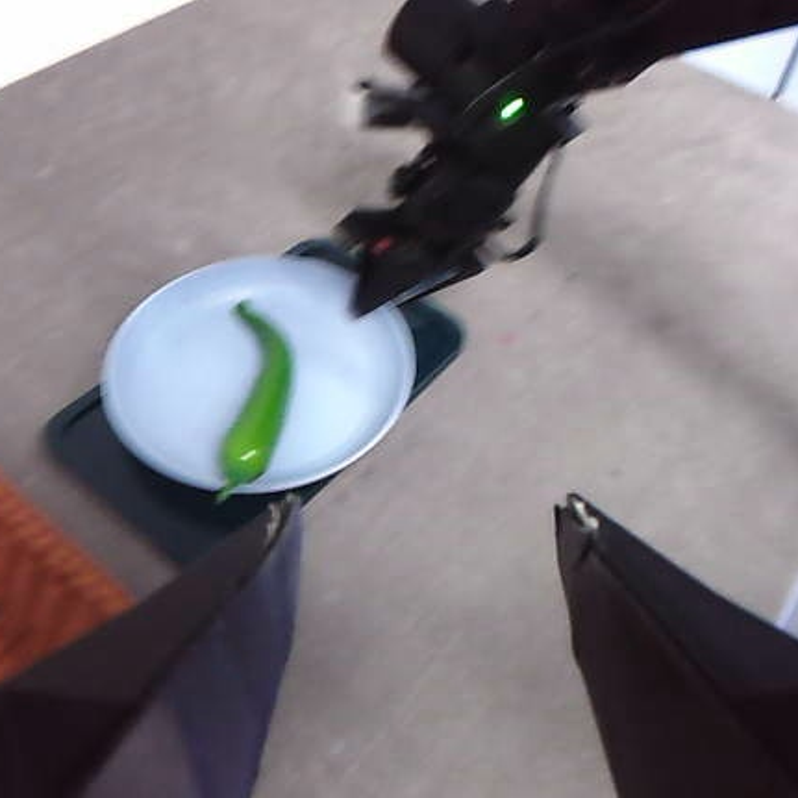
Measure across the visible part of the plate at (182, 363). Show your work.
Actual span ≈ 20.9 cm
Edge pixels: (102, 374), (413, 374)
Span in the image = 413 - 102 = 311 px
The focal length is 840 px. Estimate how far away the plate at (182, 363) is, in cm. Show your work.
Depth = focal length * actual span / span in the image = 840 * 20.9 / 311 = 56.5 cm
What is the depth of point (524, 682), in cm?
47.3
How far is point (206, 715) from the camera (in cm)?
9.1
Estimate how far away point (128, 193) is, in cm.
71.0
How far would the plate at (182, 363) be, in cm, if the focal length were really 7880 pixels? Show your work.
Depth = focal length * actual span / span in the image = 7880 * 20.9 / 311 = 529.6 cm
